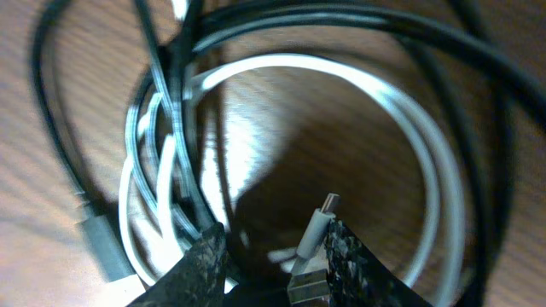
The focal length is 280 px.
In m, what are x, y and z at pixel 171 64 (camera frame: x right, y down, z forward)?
(-0.033, -0.030, 0.093)

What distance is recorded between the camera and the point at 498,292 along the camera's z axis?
0.316 ft

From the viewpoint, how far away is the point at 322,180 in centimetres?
9.8

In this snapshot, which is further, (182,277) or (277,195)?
(277,195)

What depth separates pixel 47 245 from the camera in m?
0.122

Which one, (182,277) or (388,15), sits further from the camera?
(388,15)

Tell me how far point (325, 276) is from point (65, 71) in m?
0.123

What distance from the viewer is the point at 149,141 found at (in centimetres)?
10.4

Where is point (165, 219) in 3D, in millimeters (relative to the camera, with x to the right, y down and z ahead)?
(-39, 25, 104)

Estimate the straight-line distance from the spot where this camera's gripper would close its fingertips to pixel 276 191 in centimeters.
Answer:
2.2

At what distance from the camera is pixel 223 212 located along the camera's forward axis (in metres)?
0.106

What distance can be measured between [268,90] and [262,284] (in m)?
0.072

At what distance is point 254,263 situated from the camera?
108 millimetres

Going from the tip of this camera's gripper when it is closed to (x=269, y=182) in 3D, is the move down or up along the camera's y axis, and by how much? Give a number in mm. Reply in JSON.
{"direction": "up", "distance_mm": 24}

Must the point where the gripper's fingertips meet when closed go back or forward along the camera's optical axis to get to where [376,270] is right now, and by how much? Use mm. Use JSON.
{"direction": "back", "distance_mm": 33}

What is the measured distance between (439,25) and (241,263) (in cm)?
10.7

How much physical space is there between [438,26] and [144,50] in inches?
3.80

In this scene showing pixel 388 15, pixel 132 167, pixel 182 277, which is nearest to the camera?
pixel 182 277

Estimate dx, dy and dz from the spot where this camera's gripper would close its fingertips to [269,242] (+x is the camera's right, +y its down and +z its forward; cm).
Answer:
(0.0, 0.0, 1.1)

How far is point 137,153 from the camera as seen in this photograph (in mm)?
105

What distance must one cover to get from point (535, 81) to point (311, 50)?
0.220 ft

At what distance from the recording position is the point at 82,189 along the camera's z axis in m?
0.112

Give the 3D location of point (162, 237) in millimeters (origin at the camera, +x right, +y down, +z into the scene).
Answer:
(-44, 35, 112)

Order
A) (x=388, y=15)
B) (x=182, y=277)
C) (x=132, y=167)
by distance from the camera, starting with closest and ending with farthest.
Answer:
(x=182, y=277), (x=388, y=15), (x=132, y=167)

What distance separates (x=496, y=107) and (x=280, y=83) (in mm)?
68

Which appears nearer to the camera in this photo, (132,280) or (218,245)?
(218,245)

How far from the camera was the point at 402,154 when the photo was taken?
9.2 centimetres
